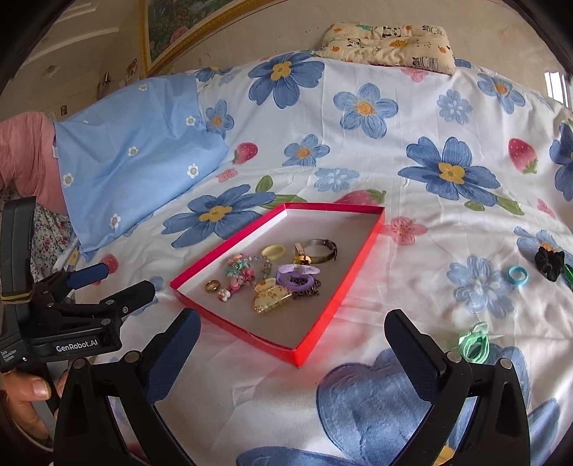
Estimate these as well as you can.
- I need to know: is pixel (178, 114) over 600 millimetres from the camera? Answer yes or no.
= Yes
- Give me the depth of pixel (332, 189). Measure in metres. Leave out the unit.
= 0.521
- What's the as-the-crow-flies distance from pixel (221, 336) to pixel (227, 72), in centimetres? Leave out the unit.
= 103.8
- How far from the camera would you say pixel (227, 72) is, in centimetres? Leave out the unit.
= 73.5
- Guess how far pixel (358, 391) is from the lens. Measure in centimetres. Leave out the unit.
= 12.8
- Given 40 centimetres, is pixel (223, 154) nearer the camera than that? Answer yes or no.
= No
